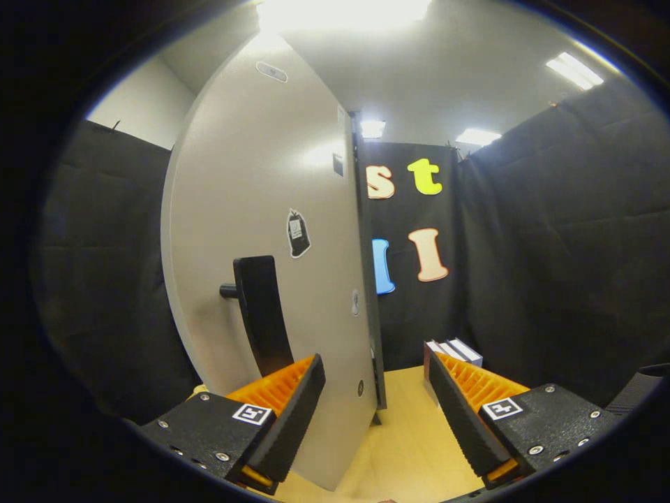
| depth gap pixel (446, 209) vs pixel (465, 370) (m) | 1.098 |
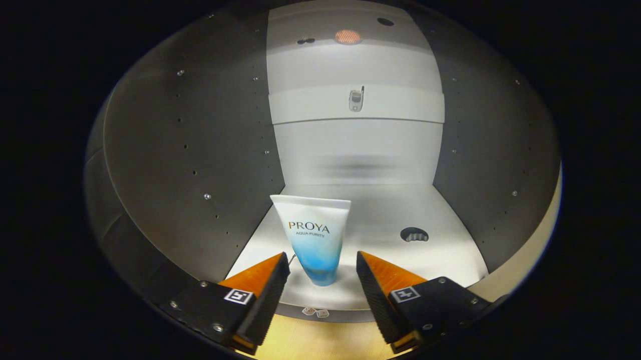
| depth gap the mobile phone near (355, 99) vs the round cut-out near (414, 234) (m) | 0.051 |
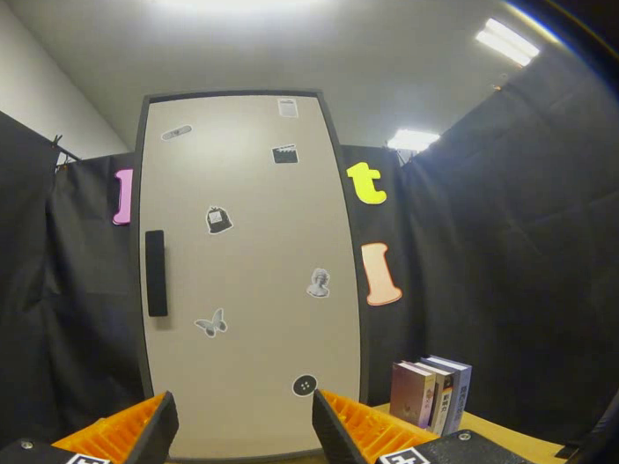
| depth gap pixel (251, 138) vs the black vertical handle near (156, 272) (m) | 0.126 |
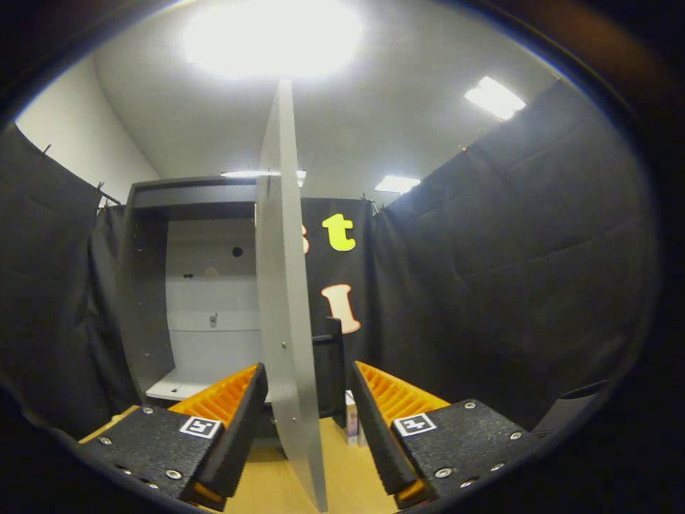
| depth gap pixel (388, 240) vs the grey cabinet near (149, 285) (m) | 0.907 |
